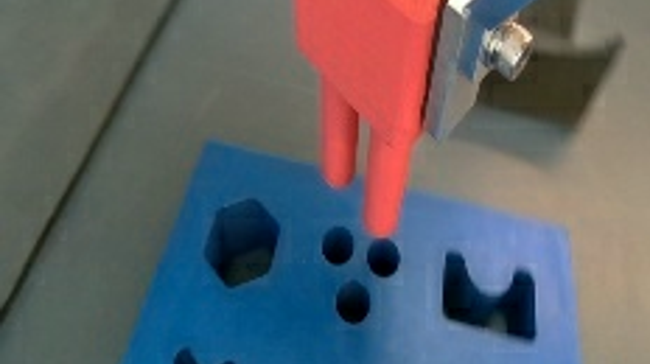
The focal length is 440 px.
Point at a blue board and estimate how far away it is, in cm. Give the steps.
Pixel: (446, 345)
Edge pixels: (141, 315), (575, 315)
Size in the image = 575 - 141 = 434 px
Actual size ≈ 23.3 cm
Depth = focal length · actual size / size in the image = 440 · 23.3 / 434 = 23.6 cm
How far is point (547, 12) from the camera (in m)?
0.40
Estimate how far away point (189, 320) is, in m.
0.23
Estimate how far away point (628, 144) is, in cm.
35.7
